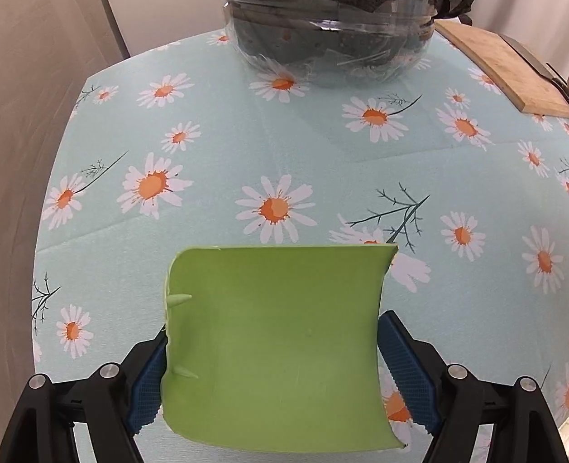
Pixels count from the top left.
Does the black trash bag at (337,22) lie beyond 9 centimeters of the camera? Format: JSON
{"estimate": true}
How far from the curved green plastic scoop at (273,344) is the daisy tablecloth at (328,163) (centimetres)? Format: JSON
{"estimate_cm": 15}
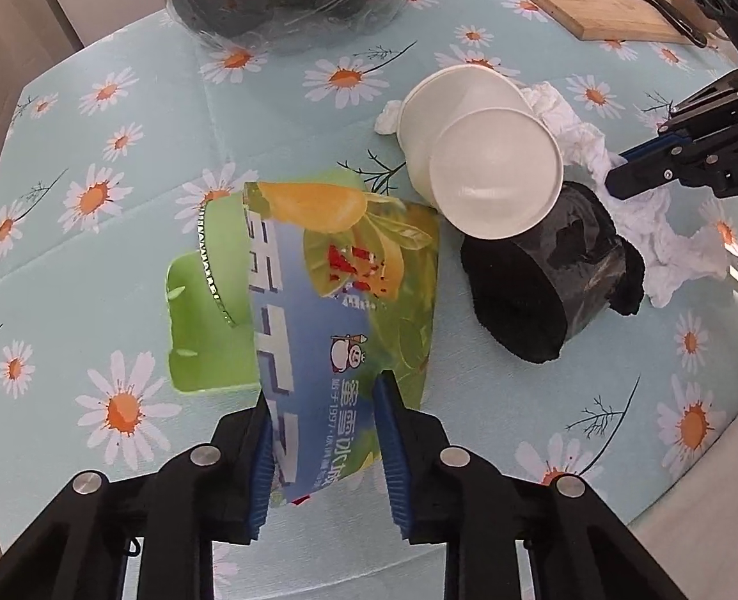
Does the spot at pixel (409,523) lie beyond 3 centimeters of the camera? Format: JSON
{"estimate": true}
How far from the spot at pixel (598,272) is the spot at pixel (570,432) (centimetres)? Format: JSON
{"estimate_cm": 8}
